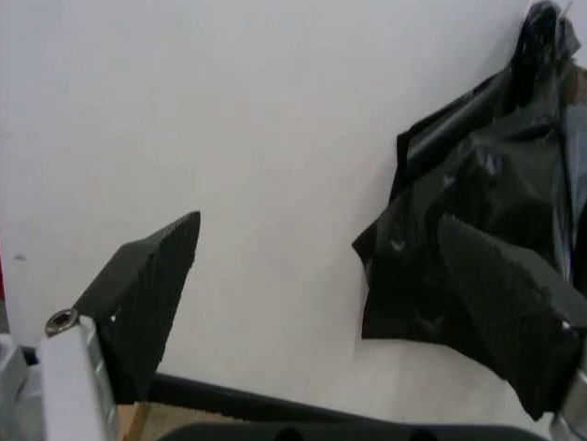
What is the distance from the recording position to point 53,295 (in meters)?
0.52

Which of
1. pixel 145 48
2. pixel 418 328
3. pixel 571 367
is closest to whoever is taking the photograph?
pixel 571 367

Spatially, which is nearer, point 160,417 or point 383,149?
point 383,149

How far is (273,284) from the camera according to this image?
0.51m

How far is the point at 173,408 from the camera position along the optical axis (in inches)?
22.42

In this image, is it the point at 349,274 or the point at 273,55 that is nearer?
the point at 273,55

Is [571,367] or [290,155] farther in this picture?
[290,155]

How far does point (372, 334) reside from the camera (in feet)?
1.62

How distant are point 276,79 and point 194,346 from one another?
373 millimetres

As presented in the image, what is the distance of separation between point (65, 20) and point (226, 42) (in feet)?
0.71

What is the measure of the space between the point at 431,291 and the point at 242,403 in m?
0.37

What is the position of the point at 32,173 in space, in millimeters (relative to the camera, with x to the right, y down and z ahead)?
(-400, -54, 459)

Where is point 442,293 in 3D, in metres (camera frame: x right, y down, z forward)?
(0.239, 0.087, 0.480)

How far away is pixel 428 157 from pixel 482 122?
7.7 cm

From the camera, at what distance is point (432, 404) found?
1.887 ft

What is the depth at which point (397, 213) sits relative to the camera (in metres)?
0.44

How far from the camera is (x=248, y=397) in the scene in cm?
56.7

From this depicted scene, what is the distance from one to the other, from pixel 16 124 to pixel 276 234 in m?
0.40

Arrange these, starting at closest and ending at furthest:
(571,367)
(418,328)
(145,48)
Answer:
(571,367), (145,48), (418,328)

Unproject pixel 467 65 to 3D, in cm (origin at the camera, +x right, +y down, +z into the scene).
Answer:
(24.3, -16.2, 42.1)

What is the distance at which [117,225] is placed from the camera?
0.48m

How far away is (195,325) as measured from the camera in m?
0.53

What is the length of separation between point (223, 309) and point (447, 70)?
44.5 centimetres
